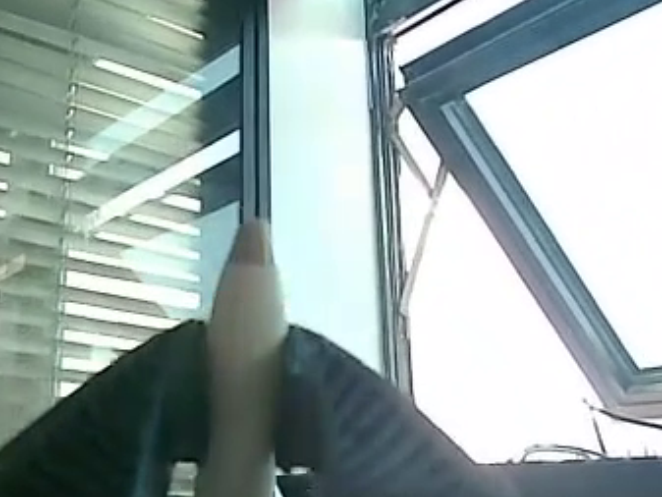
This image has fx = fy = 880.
Give me the range from the camera to the spot at pixel [256, 99]. A rough figure will do.
Answer: Approx. 89 centimeters.
The pencil at [240, 356]: more than 7 centimeters from the lens or not? Return a boolean.
Answer: True
how far away is the spot at pixel [50, 187] from the camera in this shot
A rough figure will do.
Answer: Approx. 77 centimeters.
